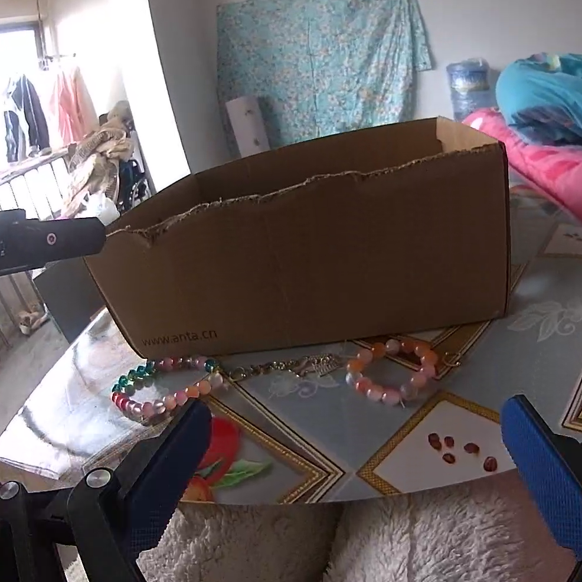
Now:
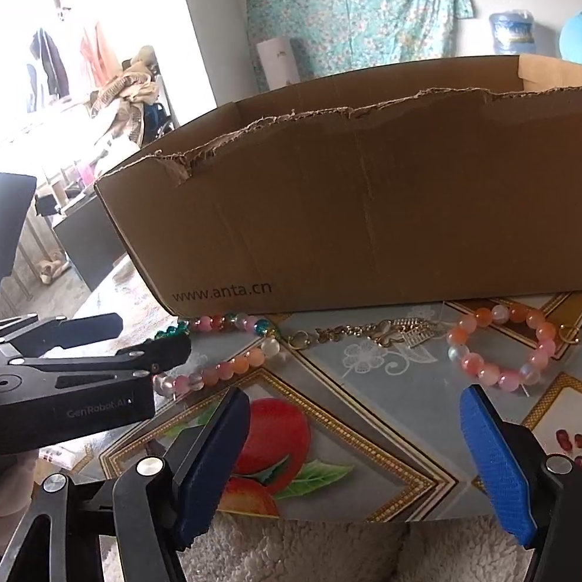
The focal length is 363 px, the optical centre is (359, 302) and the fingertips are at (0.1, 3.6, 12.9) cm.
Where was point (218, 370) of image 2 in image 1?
[176, 398]
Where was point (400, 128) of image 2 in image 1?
[297, 208]
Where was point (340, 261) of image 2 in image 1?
[268, 317]
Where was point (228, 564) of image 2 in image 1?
[176, 549]
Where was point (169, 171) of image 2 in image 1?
[136, 242]
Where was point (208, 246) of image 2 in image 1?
[169, 306]
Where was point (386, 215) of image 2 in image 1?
[298, 280]
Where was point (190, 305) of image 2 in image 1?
[156, 349]
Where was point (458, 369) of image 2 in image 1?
[352, 390]
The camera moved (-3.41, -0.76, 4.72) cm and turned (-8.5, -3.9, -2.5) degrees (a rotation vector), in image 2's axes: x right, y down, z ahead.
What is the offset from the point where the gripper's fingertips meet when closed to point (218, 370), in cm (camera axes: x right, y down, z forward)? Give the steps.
Match in image 1: (176, 398)
Lens distortion: too large to triangulate
Estimated depth ≈ 18.8 cm
Right of the camera ≈ -7.8 cm
Down from the camera ≈ 3.8 cm
From the fingertips = (right, down, depth) − fingertips = (-7.8, 3.8, 18.8) − (0.1, 3.6, 12.9) = (-7.9, 0.2, 5.9) cm
Would closing now pinch that exact spot? no
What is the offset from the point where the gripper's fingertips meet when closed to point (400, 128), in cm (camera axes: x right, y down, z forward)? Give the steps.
Match in image 1: (297, 208)
Lens distortion: too large to triangulate
Estimated depth ≈ 13.1 cm
Right of the camera ≈ 1.6 cm
Down from the camera ≈ -6.9 cm
From the fingertips = (right, down, depth) − fingertips = (1.6, -6.9, 13.1) − (0.1, 3.6, 12.9) = (1.5, -10.5, 0.2) cm
Would closing now pinch that exact spot? no
